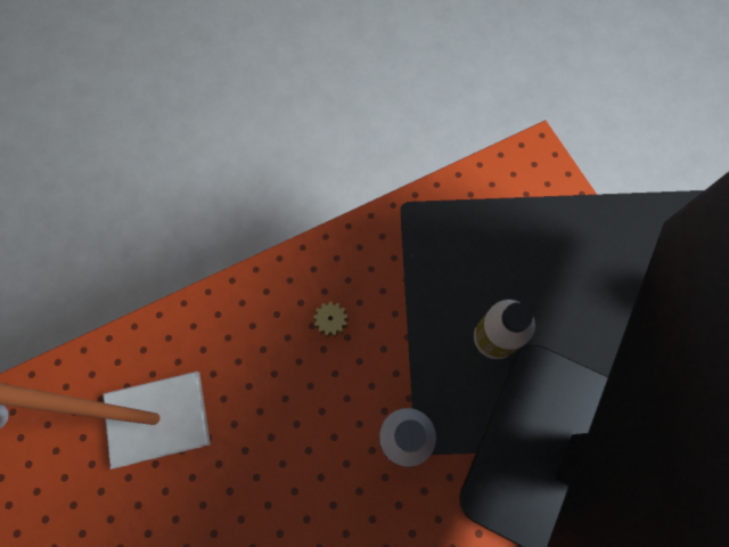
* **point <428, 112> minus the gear located at <328, 324> depth:** 92.6cm
* **nearer the camera, point <647, 282> or point <267, 132>:** point <647, 282>
* **greater camera distance (point <617, 445>, the bottle located at <505, 329>):** the bottle located at <505, 329>
* **point <706, 170> z-depth:** 155.5cm
* **proximity winner point <121, 409> vs point <117, 422>:** point <121, 409>
